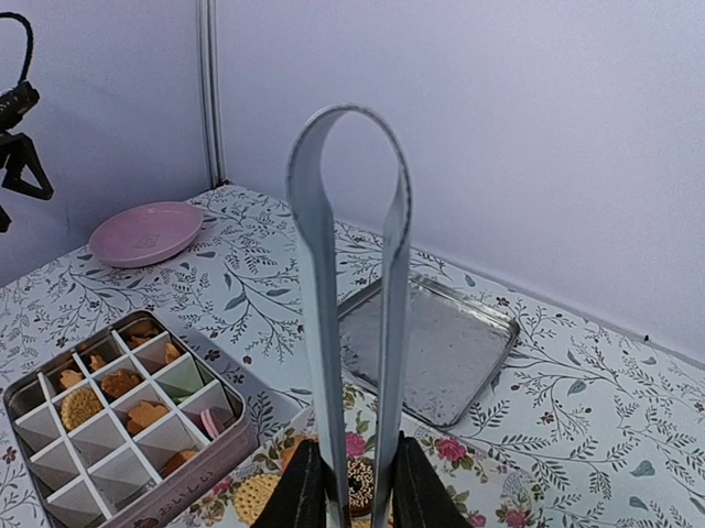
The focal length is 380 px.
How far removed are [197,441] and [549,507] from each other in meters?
0.282

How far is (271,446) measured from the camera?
0.272 metres

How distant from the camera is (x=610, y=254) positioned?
0.408m

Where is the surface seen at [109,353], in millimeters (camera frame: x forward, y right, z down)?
(311, -242, 92)

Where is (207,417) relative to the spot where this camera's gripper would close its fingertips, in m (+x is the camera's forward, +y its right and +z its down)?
(0.157, -0.111, 0.065)

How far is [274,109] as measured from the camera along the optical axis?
0.643m

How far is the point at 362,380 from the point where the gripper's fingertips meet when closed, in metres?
0.262

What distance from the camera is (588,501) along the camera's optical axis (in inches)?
8.96

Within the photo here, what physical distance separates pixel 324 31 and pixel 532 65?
1.060 ft

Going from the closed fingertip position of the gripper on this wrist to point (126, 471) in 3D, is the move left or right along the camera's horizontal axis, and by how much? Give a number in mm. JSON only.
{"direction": "left", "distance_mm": 170}

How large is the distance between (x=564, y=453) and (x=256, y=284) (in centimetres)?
40.4

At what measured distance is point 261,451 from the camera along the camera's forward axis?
264 millimetres

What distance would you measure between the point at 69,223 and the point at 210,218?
0.287m

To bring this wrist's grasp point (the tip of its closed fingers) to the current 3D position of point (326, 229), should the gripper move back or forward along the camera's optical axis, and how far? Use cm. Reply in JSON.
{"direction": "back", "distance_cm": 3.3}

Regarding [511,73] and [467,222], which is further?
[467,222]

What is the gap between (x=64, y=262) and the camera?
49.9 cm

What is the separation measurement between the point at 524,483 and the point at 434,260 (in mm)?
347

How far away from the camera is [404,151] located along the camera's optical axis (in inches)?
20.83

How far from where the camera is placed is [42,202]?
0.507m

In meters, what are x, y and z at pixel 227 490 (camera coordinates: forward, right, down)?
(0.236, -0.095, 0.173)

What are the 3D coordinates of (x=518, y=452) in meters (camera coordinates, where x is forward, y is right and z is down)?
(0.278, 0.144, 0.168)

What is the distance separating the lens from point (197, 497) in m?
0.228

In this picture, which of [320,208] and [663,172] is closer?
[320,208]

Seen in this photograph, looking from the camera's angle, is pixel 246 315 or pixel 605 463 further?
pixel 246 315

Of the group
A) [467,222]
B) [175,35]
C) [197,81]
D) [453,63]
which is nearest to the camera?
[453,63]

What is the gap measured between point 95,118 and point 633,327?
0.942 meters

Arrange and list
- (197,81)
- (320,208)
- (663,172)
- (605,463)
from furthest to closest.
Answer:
1. (197,81)
2. (663,172)
3. (605,463)
4. (320,208)
